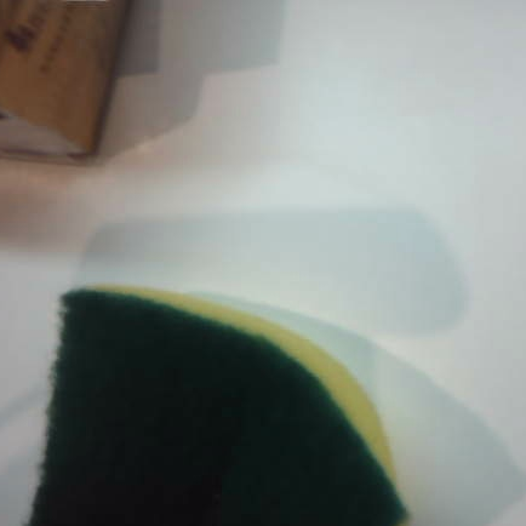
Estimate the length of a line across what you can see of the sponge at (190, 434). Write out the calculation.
Actual size ≈ 5.4 cm
Edges: (47, 434), (382, 434)
Size in pixels = 382 - 47 = 335 px
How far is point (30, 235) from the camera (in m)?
0.142
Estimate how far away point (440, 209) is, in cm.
9.9
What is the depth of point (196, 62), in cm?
12.8
